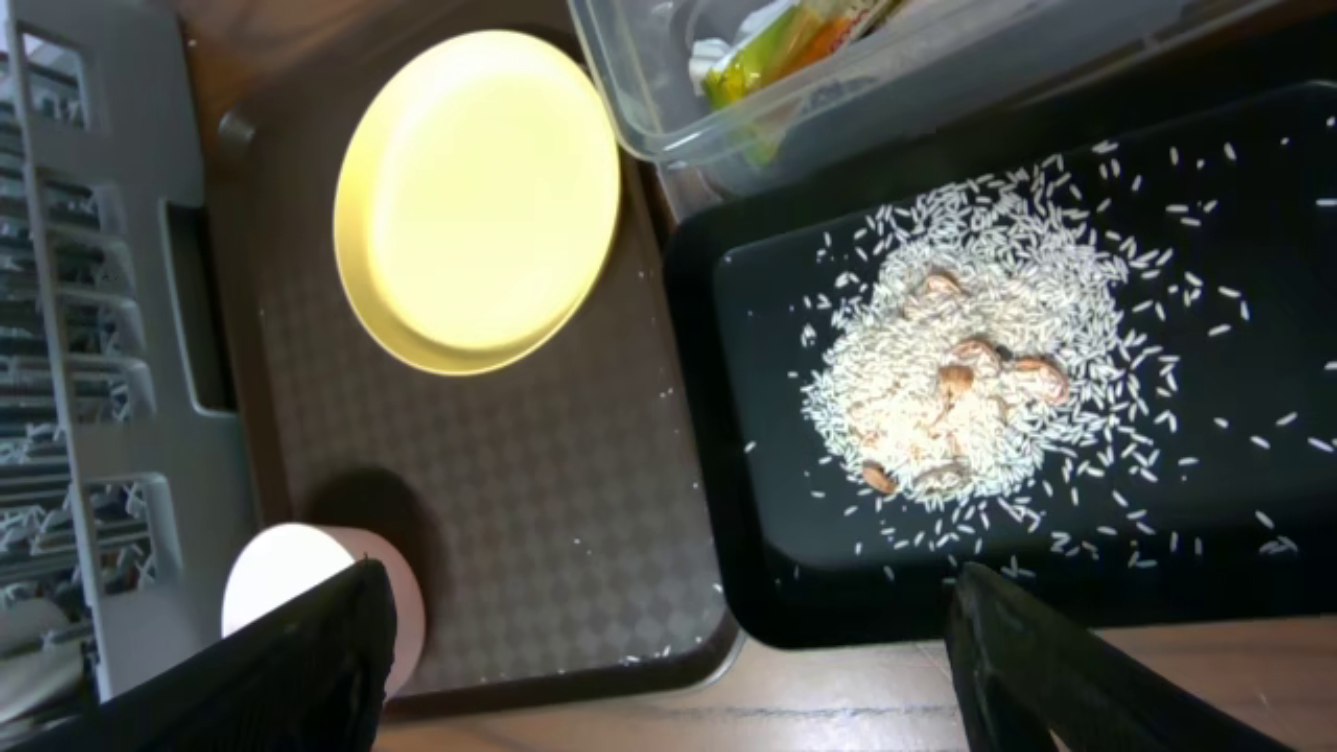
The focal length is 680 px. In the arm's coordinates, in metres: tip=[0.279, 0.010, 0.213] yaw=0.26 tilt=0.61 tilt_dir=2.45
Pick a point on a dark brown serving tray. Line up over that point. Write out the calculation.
Dark brown serving tray: at (517, 471)
Spot straight below the gripper: (854, 480)
Error right in the picture ≈ -0.176 m
Error up in the picture ≈ -0.003 m
Picture right, in the arm's axes = (cos(yaw), sin(yaw)) = (cos(0.26), sin(0.26)) = (0.966, 0.257)
Picture up, in the arm's axes = (-sin(yaw), cos(yaw)) = (-0.257, 0.966)
Move = error right × picture right + error up × picture up = -0.176 × (0.966, 0.257) + (-0.003) × (-0.257, 0.966) = (-0.169, -0.048) m
Goal = tip + move = (0.279, 0.010) + (-0.169, -0.048) = (0.110, -0.038) m
Distance to move = √((-0.169)² + (-0.048)²) = 0.176 m
Lined up already (within 0.02 m)? 0.176 ≥ 0.02, so no
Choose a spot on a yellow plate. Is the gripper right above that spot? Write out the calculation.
Yellow plate: at (475, 199)
Spot straight below the gripper: (854, 480)
Error right in the picture ≈ -0.204 m
Error up in the picture ≈ 0.148 m
Picture right, in the arm's axes = (cos(yaw), sin(yaw)) = (cos(0.26), sin(0.26)) = (0.966, 0.257)
Picture up, in the arm's axes = (-sin(yaw), cos(yaw)) = (-0.257, 0.966)
Move = error right × picture right + error up × picture up = -0.204 × (0.966, 0.257) + 0.148 × (-0.257, 0.966) = (-0.235, 0.091) m
Goal = tip + move = (0.279, 0.010) + (-0.235, 0.091) = (0.044, 0.101) m
Distance to move = √((-0.235)² + 0.091²) = 0.252 m
Lined up (within 0.02 m)? 0.252 ≥ 0.02, so no
